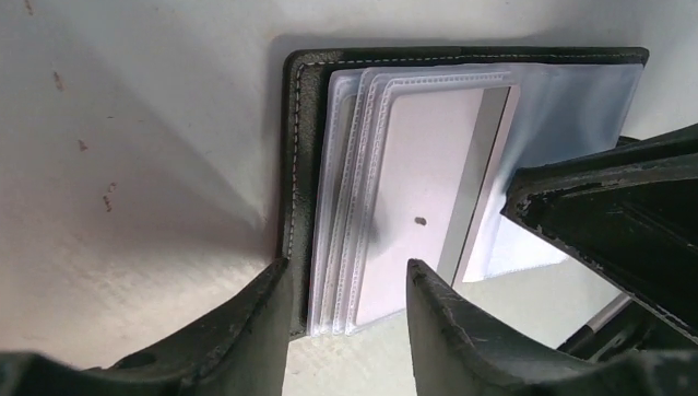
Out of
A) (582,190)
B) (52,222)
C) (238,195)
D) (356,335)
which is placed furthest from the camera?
(356,335)

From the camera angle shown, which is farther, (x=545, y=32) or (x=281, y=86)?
(x=545, y=32)

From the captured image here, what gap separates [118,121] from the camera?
4.33 inches

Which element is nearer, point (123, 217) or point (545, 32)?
point (123, 217)

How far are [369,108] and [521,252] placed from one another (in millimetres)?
114

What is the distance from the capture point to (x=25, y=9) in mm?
92

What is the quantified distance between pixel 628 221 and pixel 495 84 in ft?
0.209

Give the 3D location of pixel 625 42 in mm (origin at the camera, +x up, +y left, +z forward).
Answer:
(64, -113, 192)

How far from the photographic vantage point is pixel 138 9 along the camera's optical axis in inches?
3.97

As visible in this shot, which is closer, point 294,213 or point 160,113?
point 160,113

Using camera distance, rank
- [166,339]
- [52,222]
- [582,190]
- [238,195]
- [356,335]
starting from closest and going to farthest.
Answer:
1. [166,339]
2. [52,222]
3. [238,195]
4. [582,190]
5. [356,335]

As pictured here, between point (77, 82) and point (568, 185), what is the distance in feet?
0.476

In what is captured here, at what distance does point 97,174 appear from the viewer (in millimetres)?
113

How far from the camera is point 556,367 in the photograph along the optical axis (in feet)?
0.218

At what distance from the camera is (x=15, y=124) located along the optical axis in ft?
0.327

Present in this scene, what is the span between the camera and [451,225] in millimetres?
173

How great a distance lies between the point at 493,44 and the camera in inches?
6.16

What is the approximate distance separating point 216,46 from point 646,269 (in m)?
0.151

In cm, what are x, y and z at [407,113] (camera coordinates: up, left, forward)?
(2.5, -1.7, 13.9)

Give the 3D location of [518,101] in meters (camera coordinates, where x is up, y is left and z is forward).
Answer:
(0.033, -0.058, 0.160)

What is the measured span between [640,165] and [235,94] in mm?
128

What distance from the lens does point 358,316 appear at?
0.170 m

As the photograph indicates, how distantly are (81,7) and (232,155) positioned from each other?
4.8 cm
